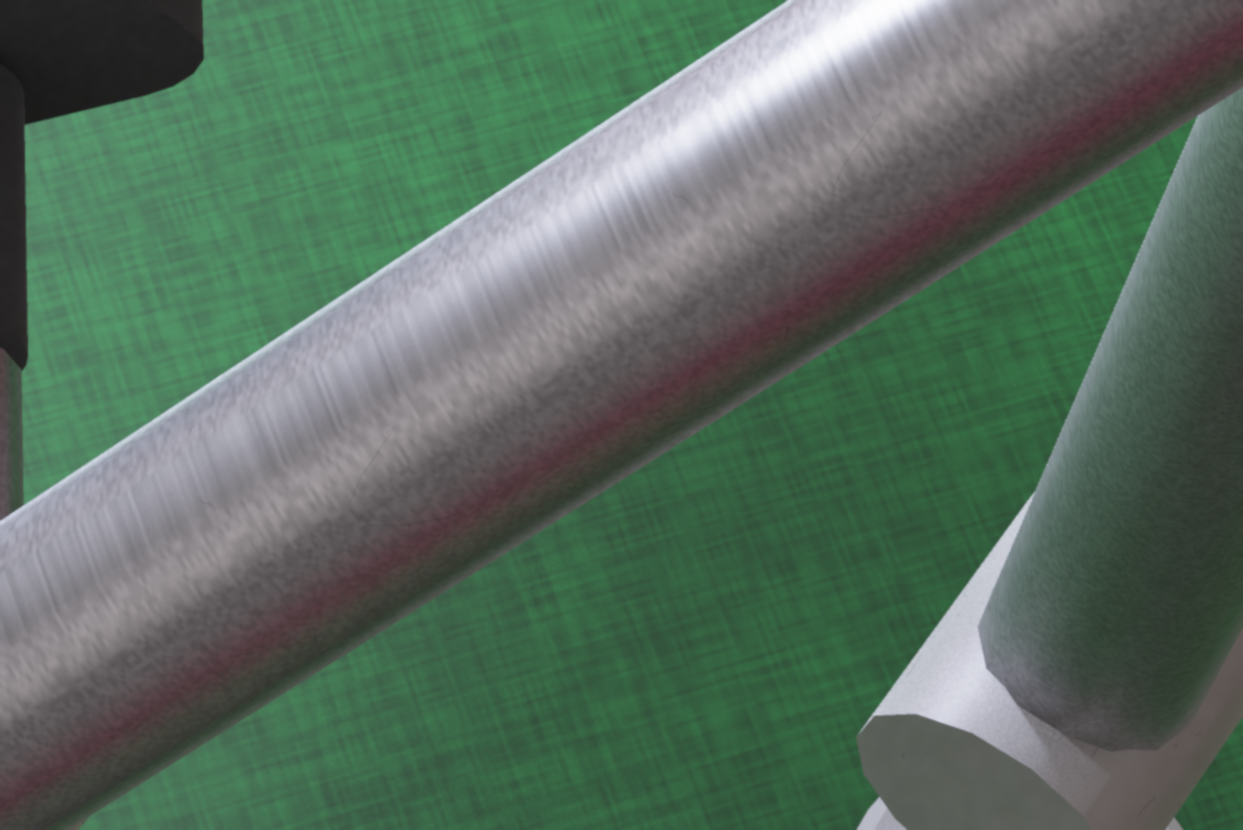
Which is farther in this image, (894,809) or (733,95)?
(894,809)

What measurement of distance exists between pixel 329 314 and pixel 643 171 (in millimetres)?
60

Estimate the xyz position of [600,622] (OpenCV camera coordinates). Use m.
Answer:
(-0.005, 0.048, 1.258)

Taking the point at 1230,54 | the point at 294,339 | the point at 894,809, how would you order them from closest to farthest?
the point at 1230,54, the point at 294,339, the point at 894,809

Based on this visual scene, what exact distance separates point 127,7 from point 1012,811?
10.98 inches

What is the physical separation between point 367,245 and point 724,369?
49.8 centimetres

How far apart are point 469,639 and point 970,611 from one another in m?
0.197

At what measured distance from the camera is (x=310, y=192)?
1.313 meters

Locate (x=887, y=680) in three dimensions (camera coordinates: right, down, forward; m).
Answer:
(0.062, 0.062, 1.252)

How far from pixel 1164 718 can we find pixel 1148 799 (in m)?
0.023

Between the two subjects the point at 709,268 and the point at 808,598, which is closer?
the point at 709,268

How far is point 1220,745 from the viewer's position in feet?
3.597

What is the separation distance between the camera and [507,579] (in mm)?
1262

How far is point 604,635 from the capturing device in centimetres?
125.6

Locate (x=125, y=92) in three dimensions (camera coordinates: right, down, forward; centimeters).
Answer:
(-8.6, -5.6, 93.8)

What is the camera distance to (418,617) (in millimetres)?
1257

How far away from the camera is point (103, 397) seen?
1.283 meters

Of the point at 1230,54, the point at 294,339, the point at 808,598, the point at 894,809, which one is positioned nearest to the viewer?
the point at 1230,54

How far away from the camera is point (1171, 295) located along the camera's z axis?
924 mm

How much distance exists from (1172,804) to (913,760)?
5.3 centimetres

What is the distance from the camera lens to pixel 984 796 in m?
1.081

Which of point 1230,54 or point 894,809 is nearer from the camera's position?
point 1230,54

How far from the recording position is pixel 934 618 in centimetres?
126.1
